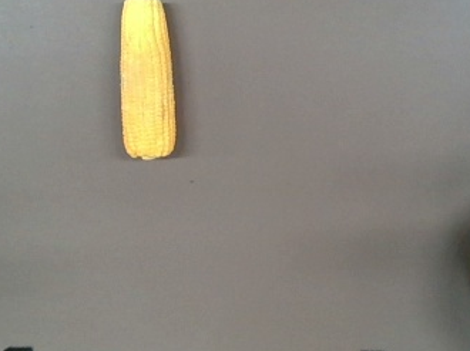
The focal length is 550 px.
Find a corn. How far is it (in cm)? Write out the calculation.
Pixel: (147, 91)
Opposite edges: (121, 79), (171, 76)
Size in the image = √((171 - 121)² + (79 - 76)²) = 50 px
Real size ≈ 4.7 cm
Distance = focal length · real size / size in the image = 550 · 4.7 / 50 = 51.7 cm
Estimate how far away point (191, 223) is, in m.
0.59
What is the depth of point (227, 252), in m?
0.60
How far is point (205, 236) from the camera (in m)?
0.59
